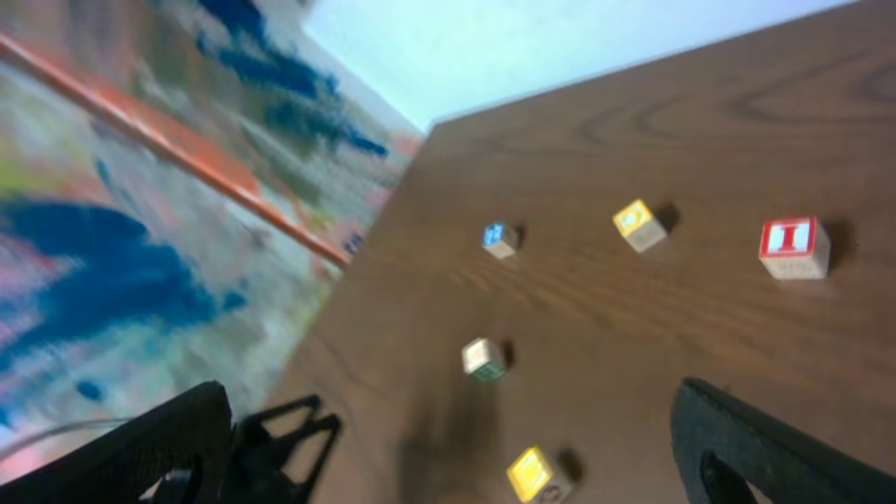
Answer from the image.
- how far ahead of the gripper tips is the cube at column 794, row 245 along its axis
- ~19.7cm
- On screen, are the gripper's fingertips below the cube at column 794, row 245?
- yes
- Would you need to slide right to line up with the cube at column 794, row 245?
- yes
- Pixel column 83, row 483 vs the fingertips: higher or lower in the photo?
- lower
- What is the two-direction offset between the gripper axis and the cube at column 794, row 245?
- 22.6cm right, then 4.8cm down
